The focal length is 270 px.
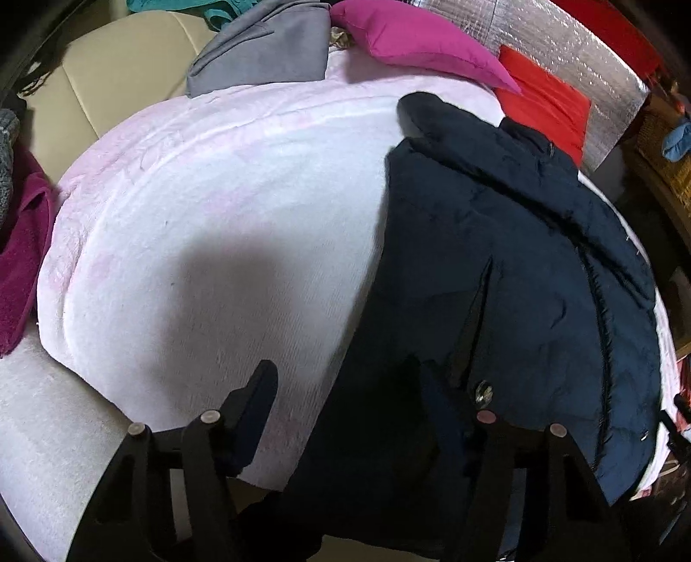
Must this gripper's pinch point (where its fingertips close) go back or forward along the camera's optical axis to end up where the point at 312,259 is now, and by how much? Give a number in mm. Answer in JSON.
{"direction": "forward", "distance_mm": 36}

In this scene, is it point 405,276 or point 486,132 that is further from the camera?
point 486,132

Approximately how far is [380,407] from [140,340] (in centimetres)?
15.0

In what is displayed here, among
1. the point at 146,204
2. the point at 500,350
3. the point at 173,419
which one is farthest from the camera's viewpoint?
the point at 146,204

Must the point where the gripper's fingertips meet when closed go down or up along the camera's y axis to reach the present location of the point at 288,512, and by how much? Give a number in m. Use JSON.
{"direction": "down", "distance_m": 0.066}

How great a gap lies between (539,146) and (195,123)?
0.504 meters

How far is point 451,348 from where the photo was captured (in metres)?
0.134

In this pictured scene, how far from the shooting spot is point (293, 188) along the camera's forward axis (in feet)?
0.639

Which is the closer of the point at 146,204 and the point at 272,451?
the point at 272,451

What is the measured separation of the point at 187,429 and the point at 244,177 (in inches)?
7.71

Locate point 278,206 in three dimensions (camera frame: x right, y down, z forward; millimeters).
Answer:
(-49, -67, 184)

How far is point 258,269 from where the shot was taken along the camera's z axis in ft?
0.521

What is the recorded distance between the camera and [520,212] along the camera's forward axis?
206 mm

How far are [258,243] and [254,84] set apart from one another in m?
0.385

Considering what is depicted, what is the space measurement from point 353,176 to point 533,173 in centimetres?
19.1

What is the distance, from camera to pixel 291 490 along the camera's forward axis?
10.0cm

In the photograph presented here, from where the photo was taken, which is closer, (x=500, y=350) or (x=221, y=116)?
(x=500, y=350)

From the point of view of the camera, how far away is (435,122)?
224mm

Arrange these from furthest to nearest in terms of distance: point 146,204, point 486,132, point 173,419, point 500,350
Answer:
point 486,132
point 146,204
point 500,350
point 173,419

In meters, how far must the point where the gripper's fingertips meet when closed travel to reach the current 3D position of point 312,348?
0.022

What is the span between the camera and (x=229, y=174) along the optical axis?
19.5 centimetres

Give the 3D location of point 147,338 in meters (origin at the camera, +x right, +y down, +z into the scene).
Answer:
(-0.124, 0.026, 0.131)

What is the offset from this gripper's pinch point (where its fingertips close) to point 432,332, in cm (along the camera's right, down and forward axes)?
(4.7, -1.6, 0.6)

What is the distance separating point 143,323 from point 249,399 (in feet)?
0.365

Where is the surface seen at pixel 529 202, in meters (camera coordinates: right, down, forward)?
(0.187, -0.096, 0.209)

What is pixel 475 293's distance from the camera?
14.9cm

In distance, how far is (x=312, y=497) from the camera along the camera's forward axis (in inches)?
3.86
